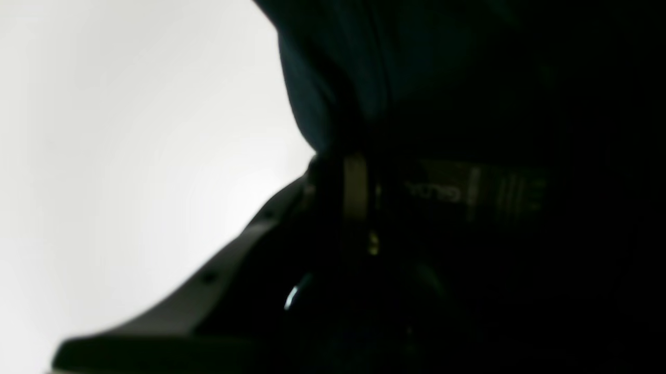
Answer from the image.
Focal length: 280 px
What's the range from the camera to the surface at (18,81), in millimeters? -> 128
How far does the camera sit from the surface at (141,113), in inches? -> 4.8
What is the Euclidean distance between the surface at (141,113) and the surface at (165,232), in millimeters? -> 56
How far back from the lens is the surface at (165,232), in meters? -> 0.136
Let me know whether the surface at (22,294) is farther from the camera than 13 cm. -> yes
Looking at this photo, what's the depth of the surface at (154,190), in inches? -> 5.2
